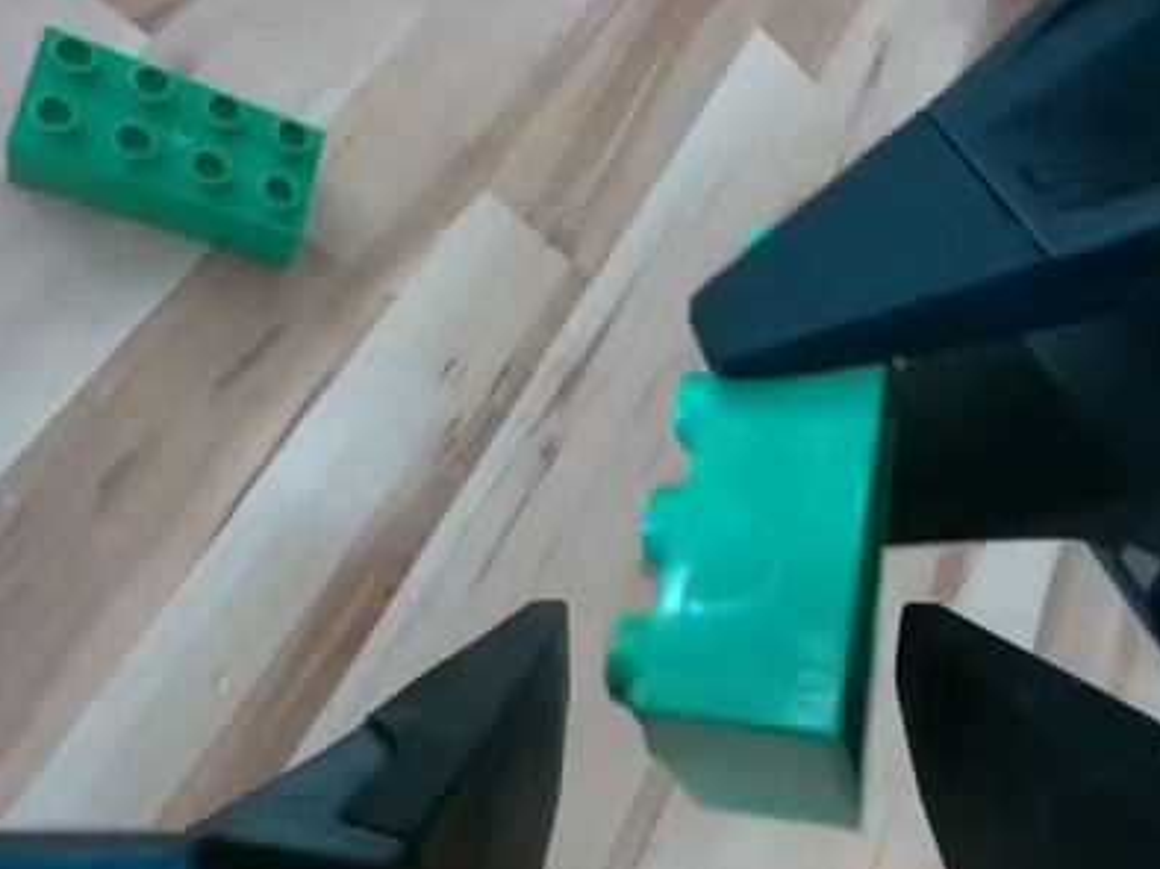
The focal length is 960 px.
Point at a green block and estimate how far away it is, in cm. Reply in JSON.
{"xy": [142, 142], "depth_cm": 22.3}
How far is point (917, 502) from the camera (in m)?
0.143
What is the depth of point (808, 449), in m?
0.103
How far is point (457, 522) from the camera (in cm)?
26.4
